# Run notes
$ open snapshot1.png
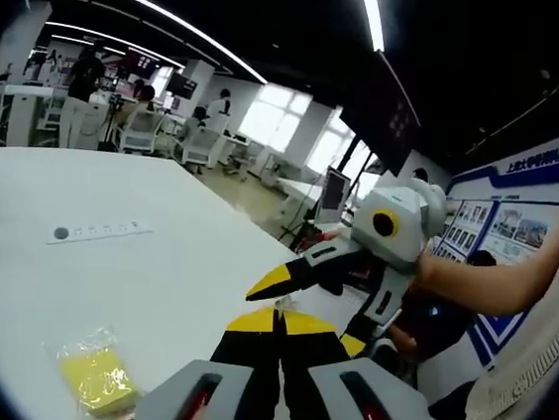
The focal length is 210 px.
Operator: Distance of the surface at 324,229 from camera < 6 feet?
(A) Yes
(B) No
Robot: A
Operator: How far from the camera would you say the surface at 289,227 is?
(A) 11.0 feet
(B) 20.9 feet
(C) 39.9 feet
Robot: A
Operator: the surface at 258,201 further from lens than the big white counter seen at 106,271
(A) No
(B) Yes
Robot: B
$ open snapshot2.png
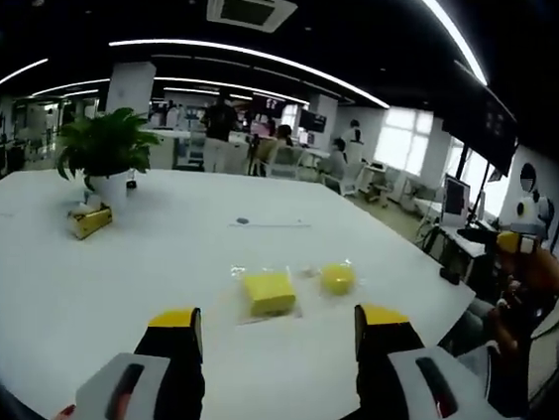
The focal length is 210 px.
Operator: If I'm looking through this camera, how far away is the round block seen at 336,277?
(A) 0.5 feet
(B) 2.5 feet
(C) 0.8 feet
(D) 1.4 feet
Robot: D
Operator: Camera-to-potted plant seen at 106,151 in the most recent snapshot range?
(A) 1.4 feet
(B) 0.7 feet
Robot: A
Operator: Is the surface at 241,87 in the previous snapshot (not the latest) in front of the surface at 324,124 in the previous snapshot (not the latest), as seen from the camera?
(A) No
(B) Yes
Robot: A
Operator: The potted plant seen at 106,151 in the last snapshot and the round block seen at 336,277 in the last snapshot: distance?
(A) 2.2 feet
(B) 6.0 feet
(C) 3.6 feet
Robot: A
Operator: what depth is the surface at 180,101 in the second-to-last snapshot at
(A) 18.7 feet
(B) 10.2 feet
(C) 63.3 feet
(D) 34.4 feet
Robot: B
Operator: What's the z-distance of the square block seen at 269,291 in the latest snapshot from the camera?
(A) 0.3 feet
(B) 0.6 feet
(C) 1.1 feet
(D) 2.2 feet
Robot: C
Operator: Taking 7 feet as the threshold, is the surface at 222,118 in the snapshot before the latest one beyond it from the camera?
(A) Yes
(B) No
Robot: A
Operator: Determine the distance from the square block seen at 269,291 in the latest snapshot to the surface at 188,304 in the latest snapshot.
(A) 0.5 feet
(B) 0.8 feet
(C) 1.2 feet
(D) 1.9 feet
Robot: A
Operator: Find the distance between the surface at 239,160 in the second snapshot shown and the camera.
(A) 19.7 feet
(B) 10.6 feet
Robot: B
